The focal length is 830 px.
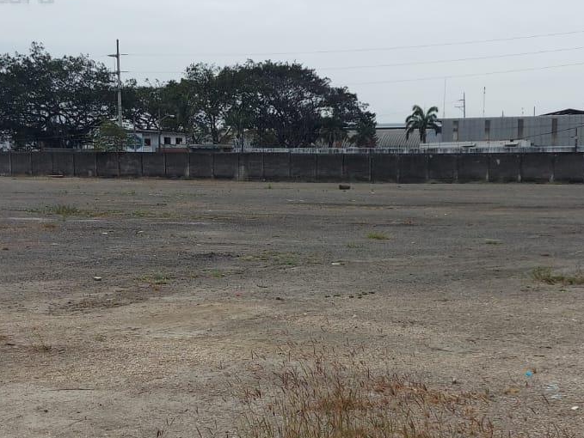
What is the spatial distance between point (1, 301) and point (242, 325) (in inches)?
124

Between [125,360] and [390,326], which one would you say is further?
[390,326]

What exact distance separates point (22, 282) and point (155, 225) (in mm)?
8924

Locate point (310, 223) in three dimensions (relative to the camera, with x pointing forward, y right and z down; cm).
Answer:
(2021, 48, 14)

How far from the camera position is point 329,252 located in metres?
14.2

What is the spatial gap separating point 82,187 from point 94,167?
16841mm

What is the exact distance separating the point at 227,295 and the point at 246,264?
9.07 ft

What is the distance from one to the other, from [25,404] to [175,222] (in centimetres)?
1524

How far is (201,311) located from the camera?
28.7ft

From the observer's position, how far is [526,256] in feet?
43.9

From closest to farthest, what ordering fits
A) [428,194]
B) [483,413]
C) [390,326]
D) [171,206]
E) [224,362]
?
1. [483,413]
2. [224,362]
3. [390,326]
4. [171,206]
5. [428,194]

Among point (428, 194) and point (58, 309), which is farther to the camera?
point (428, 194)

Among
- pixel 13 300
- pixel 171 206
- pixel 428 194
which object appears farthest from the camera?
pixel 428 194

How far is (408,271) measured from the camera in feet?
38.3

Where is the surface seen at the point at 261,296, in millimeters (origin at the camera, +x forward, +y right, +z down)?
(9646, -343, 918)

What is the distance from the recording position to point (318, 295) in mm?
9739

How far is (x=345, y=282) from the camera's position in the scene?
10.7m

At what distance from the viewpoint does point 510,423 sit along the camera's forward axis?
4.87 meters

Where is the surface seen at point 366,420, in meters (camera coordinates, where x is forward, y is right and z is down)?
(4.90, 0.45, 1.22)

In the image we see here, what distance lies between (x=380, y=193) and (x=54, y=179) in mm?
26403

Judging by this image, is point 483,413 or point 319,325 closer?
point 483,413

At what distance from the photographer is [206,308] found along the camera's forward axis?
8886 millimetres

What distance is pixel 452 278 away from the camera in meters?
11.0
